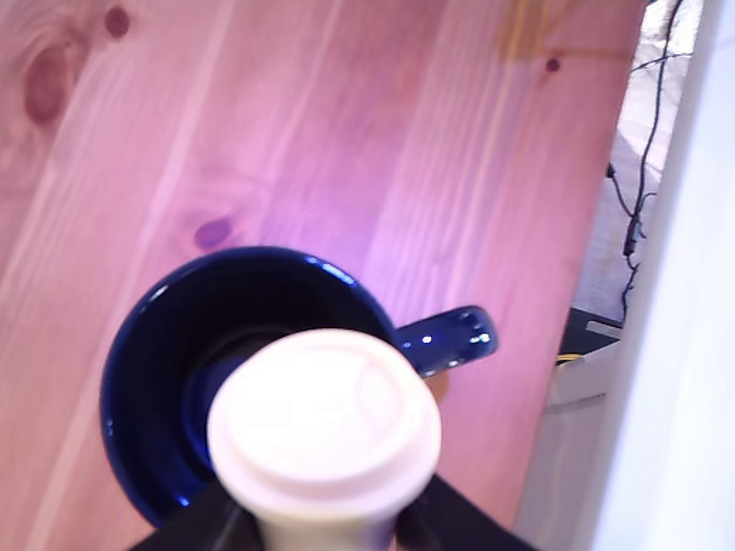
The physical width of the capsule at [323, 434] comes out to 3.3 cm.
